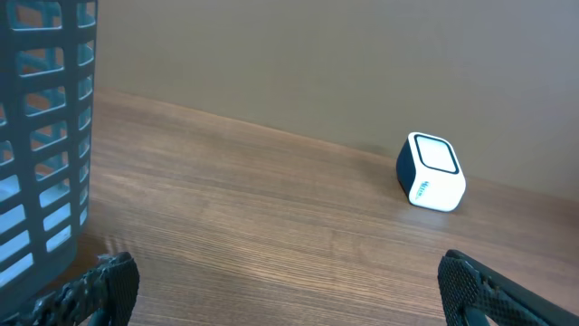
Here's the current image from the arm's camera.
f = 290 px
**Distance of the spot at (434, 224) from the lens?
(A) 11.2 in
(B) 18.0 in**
(B) 18.0 in

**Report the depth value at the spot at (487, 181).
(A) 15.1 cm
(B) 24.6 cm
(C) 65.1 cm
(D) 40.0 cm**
(C) 65.1 cm

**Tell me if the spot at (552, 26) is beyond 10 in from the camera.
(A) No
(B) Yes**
(B) Yes

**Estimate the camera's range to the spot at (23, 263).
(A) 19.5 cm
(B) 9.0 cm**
(A) 19.5 cm

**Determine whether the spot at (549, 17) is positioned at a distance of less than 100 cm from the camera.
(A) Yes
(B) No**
(A) Yes

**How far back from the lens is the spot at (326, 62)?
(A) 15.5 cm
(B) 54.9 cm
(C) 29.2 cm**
(B) 54.9 cm

